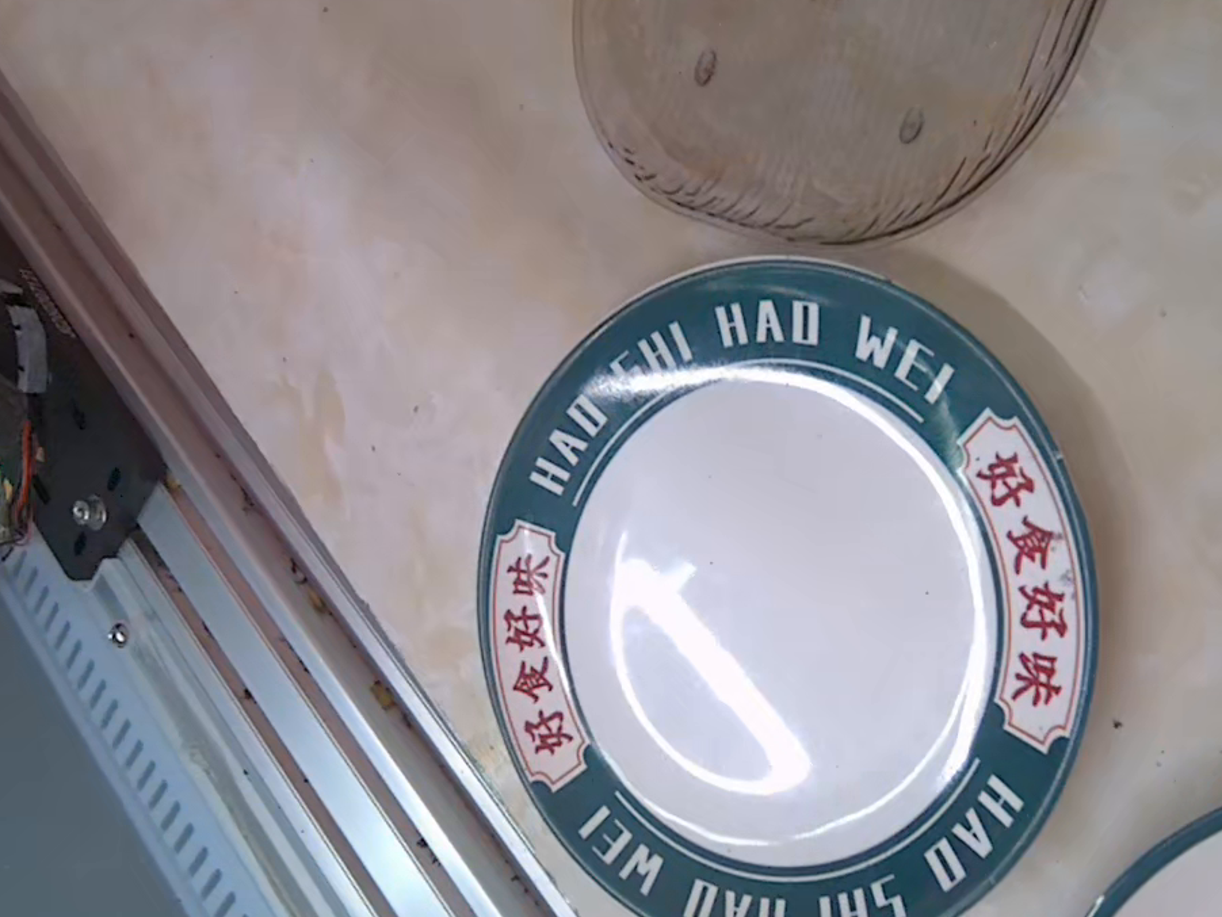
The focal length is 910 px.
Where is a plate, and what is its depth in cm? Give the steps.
Pixel: (782, 549)
Endpoints: (480, 610), (1096, 610)
Size in pixels = 1096 - 480 = 616 px
Actual size ≈ 18.0 cm
Distance from the camera = focal length * actual size / size in pixels = 910 * 18.0 / 616 = 26.6 cm
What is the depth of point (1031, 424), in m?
0.218
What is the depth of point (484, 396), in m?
0.309
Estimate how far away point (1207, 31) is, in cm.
21.4
